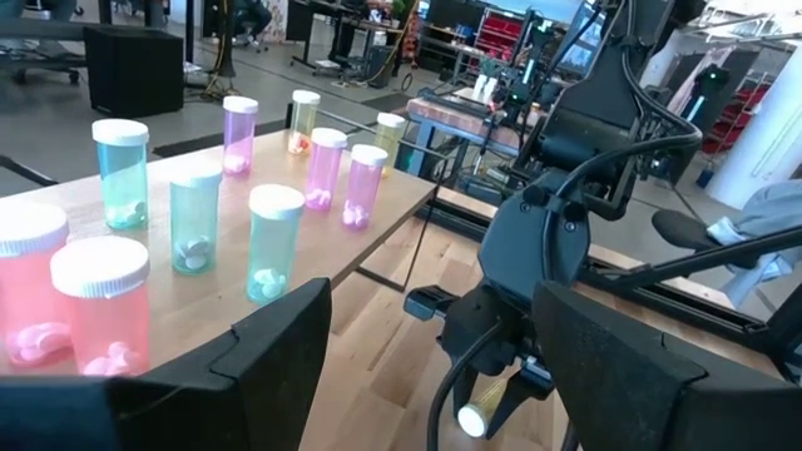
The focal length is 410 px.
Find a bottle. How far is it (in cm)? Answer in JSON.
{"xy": [120, 137], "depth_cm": 22.3}
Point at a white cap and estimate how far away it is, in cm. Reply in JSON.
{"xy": [102, 263], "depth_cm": 13.2}
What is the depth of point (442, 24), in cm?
515.1
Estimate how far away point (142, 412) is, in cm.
3.9
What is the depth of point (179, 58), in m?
3.039
